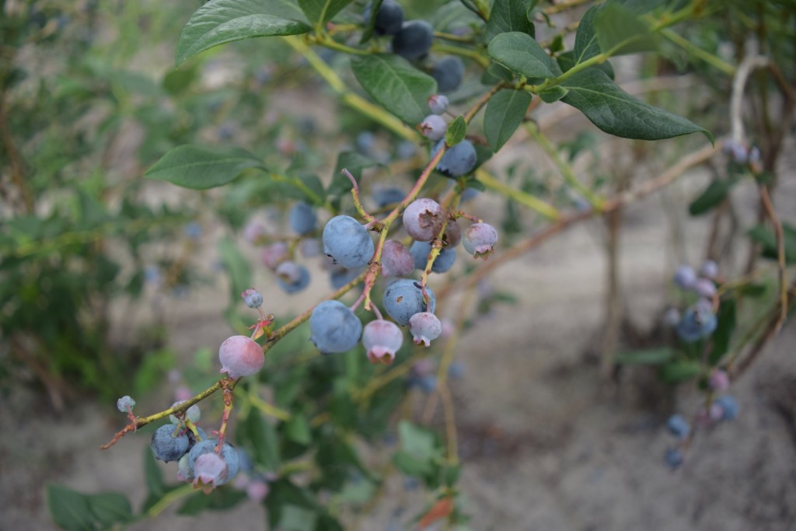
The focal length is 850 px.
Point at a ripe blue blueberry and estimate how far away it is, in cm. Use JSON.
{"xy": [347, 242], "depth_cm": 22.3}
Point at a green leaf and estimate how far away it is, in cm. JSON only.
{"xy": [623, 110], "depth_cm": 24.1}
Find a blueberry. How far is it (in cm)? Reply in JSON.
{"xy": [334, 327], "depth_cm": 22.5}
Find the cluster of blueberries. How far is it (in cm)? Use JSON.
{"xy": [701, 418], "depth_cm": 41.7}
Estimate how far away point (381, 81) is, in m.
0.271
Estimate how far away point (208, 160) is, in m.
0.302
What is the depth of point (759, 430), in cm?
60.4
